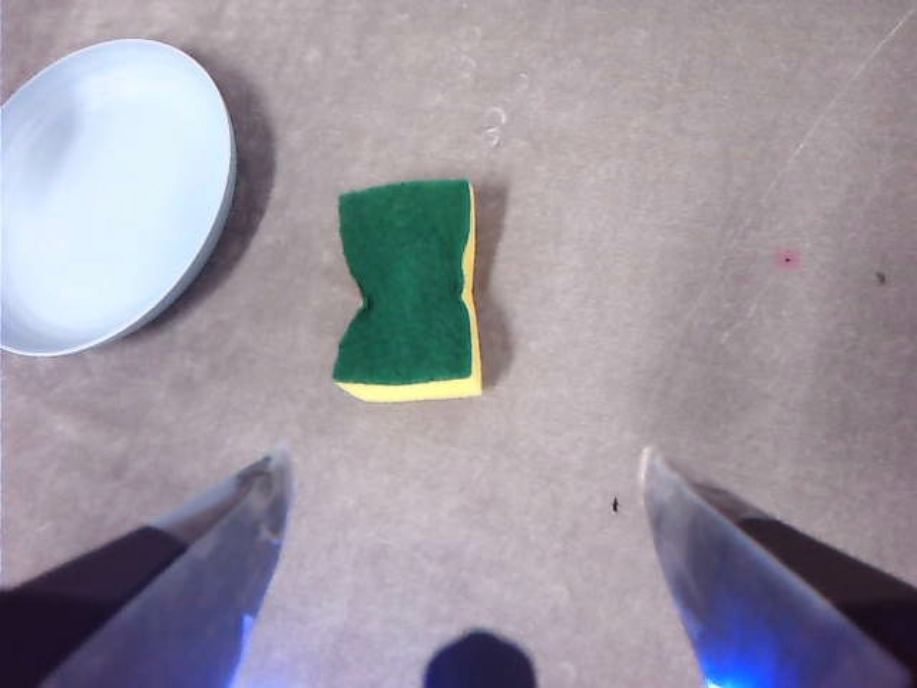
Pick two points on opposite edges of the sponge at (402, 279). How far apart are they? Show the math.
Actual span ≈ 10.2 cm
Edge pixels: (399, 184), (408, 400)
Span in pixels = √((408 − 399)² + (400 − 184)²) = 216 px
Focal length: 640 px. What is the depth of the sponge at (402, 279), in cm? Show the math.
Distance from the camera = focal length × actual span ÷ span in pixels = 640 × 10.2 ÷ 216 = 30.2 cm
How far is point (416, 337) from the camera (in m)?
0.29
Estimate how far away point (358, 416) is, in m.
0.32
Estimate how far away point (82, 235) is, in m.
0.39
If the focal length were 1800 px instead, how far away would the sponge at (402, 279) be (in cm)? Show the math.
Distance from the camera = focal length × actual span ÷ span in pixels = 1800 × 10.2 ÷ 216 = 85.0 cm
